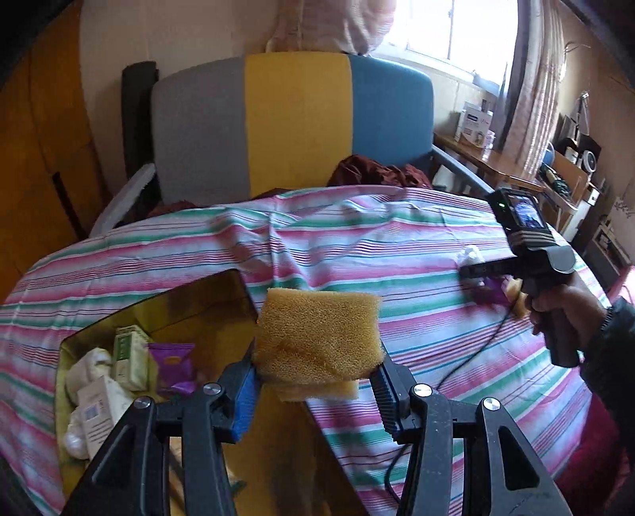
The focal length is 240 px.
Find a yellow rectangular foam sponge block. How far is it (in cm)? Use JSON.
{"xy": [316, 341], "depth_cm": 9.0}
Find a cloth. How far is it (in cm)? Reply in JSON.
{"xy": [391, 242], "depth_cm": 37.5}
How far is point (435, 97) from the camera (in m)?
0.928
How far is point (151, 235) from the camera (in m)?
0.364
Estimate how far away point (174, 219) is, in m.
0.384
